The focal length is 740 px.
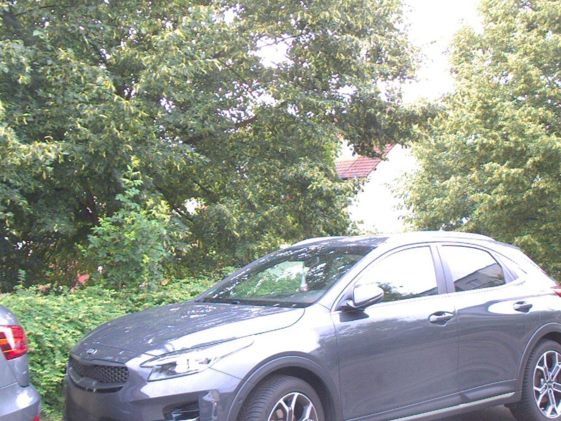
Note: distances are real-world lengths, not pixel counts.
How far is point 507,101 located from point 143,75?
10384mm

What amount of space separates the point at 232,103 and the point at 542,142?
874 cm

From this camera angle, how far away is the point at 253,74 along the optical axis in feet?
33.5

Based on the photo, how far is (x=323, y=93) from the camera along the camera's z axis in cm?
1065

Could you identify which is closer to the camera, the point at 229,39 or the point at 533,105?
the point at 229,39

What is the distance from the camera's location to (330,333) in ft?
14.9

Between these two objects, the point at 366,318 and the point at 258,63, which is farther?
the point at 258,63

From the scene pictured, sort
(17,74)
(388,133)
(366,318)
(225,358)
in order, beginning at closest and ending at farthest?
(225,358) → (366,318) → (17,74) → (388,133)

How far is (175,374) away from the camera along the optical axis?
13.6 feet

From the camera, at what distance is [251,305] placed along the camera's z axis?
4.79 m

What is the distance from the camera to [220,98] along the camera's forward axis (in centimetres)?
966

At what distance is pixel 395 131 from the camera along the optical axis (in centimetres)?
1086

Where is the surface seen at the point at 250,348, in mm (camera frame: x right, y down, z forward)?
(-169, 748, 4197)

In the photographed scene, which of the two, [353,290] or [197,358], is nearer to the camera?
[197,358]

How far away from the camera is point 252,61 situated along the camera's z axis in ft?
29.7

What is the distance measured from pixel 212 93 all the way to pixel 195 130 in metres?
0.79

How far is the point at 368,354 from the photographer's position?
181 inches

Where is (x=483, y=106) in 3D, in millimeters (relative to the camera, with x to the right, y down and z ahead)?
(4571, -2233, 17123)

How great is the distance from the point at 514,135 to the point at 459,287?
11.8 m

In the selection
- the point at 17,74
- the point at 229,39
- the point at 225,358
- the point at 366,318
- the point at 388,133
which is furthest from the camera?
the point at 388,133

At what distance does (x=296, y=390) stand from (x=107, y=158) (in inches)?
167

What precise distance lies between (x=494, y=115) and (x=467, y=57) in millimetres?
1779

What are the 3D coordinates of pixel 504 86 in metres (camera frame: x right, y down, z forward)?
(5.35, -2.82, 18.18)
